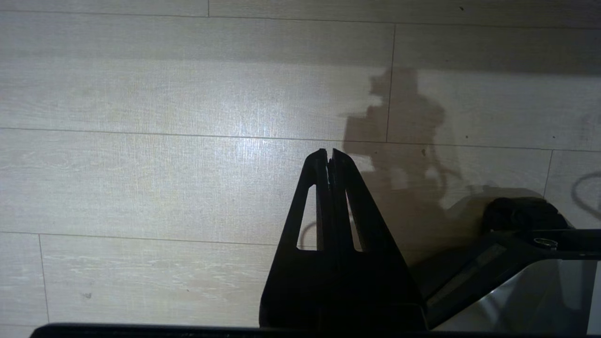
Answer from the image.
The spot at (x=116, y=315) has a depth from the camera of 60.2 centimeters.
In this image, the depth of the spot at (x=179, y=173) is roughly 54.5 centimeters.
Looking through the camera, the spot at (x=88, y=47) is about 50.9 centimeters away.
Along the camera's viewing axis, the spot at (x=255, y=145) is 53.3 centimeters out.
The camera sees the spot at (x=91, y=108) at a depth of 52.8 centimeters.
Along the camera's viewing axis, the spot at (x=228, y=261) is 57.3 centimeters out.
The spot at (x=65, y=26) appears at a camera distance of 50.5 centimeters.
